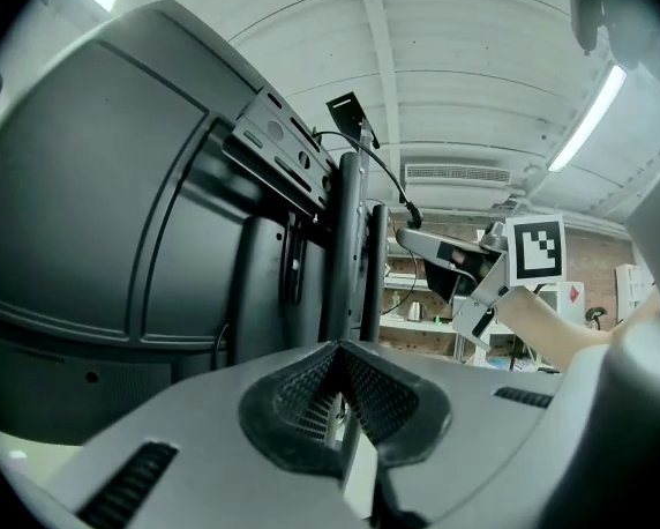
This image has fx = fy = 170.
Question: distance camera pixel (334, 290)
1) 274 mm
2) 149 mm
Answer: 1) 274 mm

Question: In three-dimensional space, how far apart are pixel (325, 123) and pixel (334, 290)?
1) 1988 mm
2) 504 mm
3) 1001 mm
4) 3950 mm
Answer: 1) 1988 mm

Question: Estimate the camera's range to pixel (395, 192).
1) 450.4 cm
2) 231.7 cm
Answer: 2) 231.7 cm

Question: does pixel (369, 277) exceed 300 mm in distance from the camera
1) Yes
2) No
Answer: 1) Yes

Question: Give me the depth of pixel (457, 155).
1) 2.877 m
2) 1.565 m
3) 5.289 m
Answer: 2) 1.565 m

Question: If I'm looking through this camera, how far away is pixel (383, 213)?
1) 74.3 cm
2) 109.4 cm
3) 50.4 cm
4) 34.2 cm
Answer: 3) 50.4 cm

